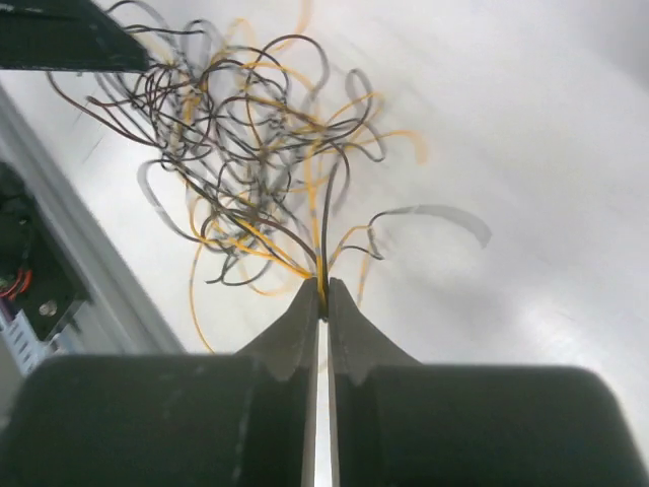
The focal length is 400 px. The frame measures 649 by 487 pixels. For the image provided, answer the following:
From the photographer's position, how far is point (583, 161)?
0.21 meters

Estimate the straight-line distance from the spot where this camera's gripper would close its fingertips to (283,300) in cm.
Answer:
13.4

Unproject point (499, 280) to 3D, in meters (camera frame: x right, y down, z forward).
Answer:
(0.100, 0.018, 0.226)

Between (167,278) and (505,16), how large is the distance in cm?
30.0

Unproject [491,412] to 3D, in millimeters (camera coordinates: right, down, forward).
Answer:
(13, 13, 30)

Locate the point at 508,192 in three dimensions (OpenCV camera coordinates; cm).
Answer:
(10.6, -3.3, 22.8)

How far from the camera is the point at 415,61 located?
0.836 feet

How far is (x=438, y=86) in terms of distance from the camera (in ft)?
0.81

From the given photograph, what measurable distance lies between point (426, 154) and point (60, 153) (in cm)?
35.3

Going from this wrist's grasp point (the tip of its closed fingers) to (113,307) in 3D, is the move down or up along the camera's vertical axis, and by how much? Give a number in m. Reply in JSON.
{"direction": "down", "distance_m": 0.034}

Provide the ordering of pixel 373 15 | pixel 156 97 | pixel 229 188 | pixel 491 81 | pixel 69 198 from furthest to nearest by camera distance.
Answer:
pixel 69 198, pixel 156 97, pixel 229 188, pixel 373 15, pixel 491 81

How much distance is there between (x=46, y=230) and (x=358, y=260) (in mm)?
316

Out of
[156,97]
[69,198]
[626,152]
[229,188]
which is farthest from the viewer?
[69,198]

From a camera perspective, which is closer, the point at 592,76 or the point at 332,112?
the point at 592,76

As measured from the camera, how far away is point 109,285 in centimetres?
34.6

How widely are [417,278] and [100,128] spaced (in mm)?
319

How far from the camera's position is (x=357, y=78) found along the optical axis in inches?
10.60

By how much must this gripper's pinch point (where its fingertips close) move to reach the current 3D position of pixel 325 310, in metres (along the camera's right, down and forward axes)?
(0.001, 0.000, -0.034)

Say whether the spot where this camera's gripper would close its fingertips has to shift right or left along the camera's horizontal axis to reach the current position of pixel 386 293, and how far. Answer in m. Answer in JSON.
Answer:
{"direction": "right", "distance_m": 0.040}

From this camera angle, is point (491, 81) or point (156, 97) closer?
point (491, 81)

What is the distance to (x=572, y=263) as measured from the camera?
0.21 metres

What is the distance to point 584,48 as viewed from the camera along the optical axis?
218 mm

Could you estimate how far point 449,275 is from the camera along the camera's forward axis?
0.24 metres

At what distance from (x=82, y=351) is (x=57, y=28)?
27.5cm

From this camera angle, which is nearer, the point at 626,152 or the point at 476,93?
the point at 626,152

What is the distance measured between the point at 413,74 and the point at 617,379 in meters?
0.21

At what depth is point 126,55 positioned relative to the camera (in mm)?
197
